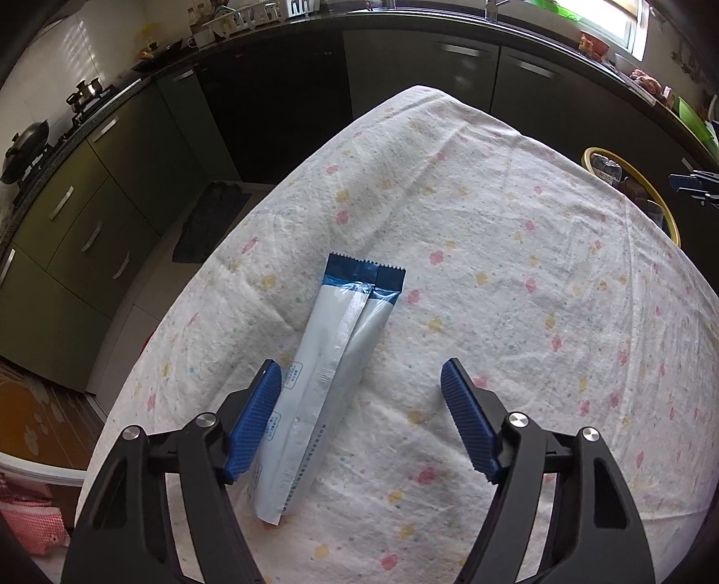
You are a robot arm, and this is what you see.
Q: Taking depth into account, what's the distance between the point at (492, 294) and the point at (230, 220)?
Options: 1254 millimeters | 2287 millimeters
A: 1254 millimeters
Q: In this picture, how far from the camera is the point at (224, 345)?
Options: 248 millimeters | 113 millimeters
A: 113 millimeters
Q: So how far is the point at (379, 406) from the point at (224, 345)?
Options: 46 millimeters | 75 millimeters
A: 75 millimeters
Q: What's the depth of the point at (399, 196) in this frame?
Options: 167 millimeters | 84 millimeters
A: 167 millimeters
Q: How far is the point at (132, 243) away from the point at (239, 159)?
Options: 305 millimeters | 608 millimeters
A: 608 millimeters
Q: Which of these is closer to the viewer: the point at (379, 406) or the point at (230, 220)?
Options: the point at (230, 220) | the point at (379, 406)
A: the point at (379, 406)
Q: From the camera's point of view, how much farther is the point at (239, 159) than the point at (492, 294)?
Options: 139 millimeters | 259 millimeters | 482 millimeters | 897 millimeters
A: 897 millimeters
